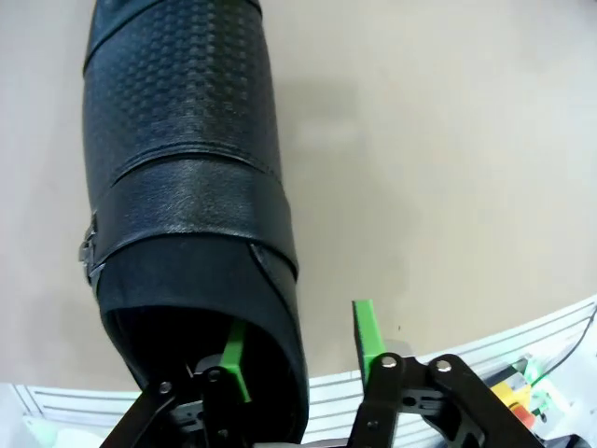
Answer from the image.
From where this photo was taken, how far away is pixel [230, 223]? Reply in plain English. Pixel [230, 223] sits 9 centimetres from the camera.
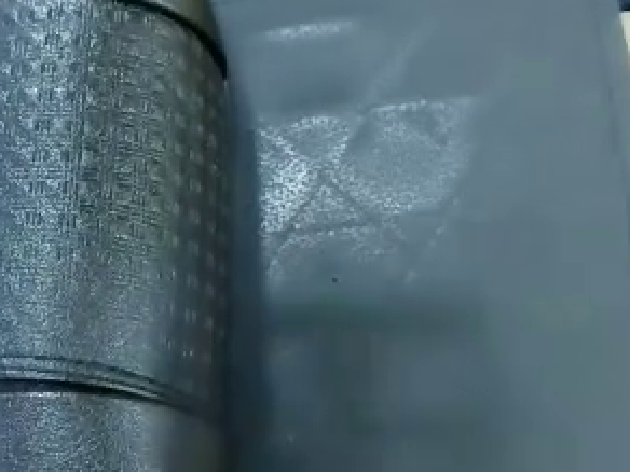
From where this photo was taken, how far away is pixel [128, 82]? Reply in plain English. Pixel [128, 82] sits 12 centimetres from the camera.
